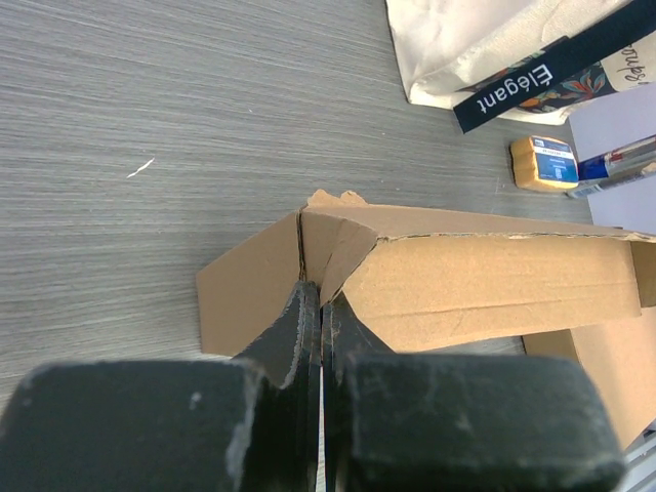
1. Should the operator aim the camera further left or right to frame the yellow sponge in the middle?
a) left
b) right
b
2. If the image were mistakenly rotated a full 360 degrees, which side of centre would the cardboard at pixel x=616, y=351 land on, right or left?
a) right
b) left
a
